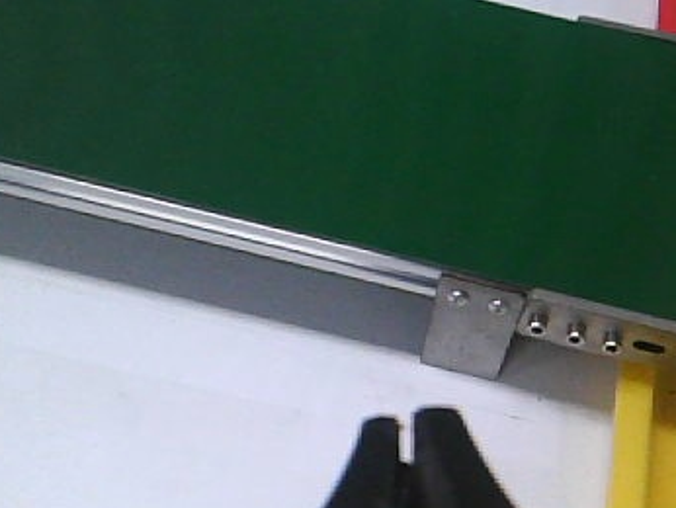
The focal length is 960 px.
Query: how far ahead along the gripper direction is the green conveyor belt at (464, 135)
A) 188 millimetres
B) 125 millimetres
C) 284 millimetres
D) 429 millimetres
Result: C) 284 millimetres
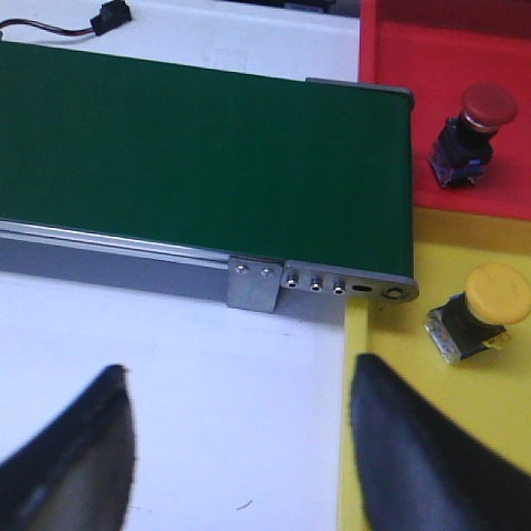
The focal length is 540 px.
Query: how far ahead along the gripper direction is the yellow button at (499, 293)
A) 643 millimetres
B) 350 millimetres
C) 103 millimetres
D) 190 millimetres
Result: D) 190 millimetres
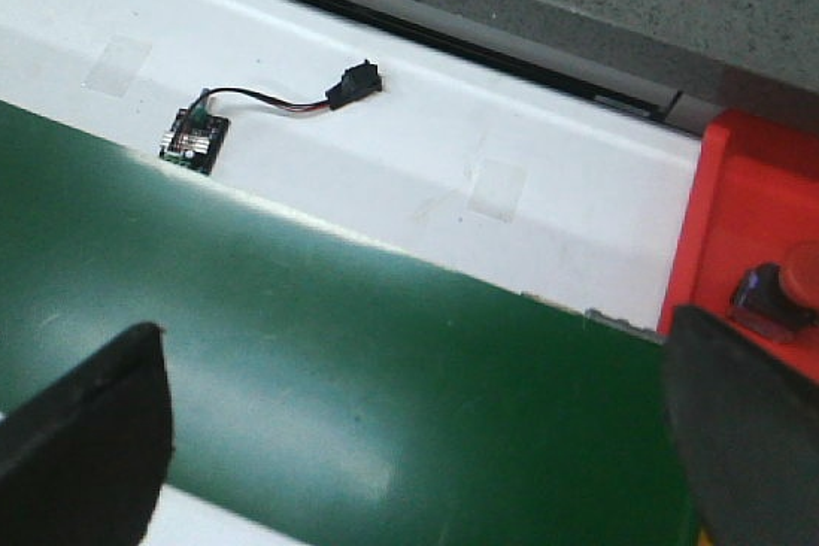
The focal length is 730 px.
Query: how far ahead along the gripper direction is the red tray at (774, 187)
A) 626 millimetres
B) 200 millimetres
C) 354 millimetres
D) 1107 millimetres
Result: C) 354 millimetres
